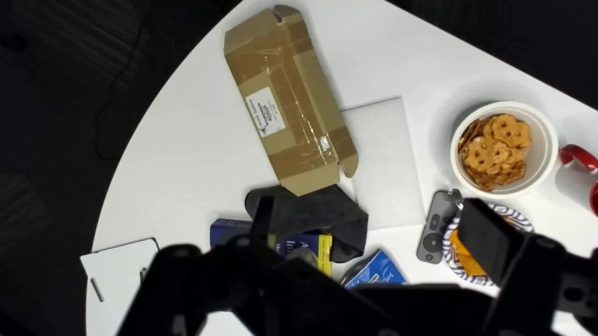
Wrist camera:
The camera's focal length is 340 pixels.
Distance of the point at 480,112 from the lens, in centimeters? about 53 centimeters
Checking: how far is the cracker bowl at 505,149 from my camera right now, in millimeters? about 551 millimeters
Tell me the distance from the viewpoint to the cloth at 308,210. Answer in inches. about 24 inches
